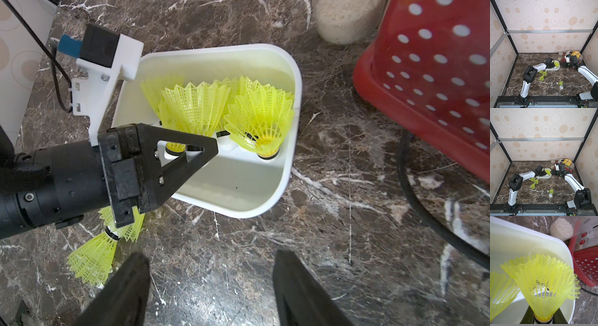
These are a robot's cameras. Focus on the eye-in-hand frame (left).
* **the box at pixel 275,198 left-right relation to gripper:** right
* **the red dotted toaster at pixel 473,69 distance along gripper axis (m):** 0.05
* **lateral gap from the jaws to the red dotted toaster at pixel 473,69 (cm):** right 13
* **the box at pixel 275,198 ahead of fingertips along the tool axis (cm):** 9
